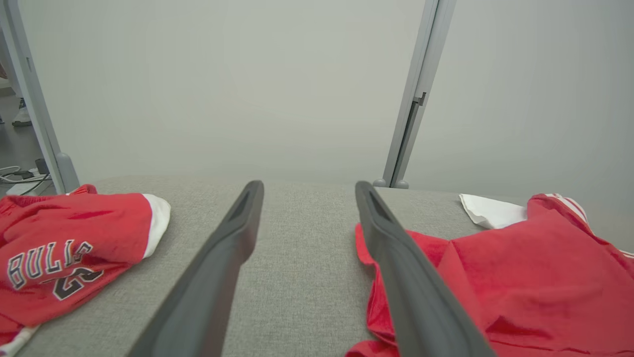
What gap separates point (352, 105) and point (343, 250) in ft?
1.495

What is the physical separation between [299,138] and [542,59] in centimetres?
65.3

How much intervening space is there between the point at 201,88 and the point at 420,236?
603 mm

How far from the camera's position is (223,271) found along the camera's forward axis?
6.7 cm

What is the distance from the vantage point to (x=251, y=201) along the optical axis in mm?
92

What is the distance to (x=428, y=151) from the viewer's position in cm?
70.3

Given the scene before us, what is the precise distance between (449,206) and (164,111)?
69.7 cm

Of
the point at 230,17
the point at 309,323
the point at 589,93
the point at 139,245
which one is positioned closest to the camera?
the point at 309,323

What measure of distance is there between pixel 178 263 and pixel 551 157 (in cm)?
97.5

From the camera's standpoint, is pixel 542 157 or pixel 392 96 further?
pixel 542 157

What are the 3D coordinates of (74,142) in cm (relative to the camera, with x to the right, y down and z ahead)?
(-69.6, -8.6, 66.7)

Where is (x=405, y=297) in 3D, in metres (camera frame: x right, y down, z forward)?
(0.023, 0.032, 0.062)

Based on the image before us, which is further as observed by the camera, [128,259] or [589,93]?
[589,93]

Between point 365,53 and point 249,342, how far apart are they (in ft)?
1.982

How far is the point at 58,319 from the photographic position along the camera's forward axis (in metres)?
0.177

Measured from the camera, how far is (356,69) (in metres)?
0.601

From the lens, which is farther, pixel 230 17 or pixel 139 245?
pixel 230 17

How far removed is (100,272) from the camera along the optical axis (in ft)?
0.657

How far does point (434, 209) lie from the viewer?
1.230ft

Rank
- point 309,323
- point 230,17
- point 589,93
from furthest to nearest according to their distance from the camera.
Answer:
point 589,93
point 230,17
point 309,323

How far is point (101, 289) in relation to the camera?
201mm

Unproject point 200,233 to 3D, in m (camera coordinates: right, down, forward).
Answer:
(-0.133, 0.071, 0.278)

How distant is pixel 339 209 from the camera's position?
350 millimetres
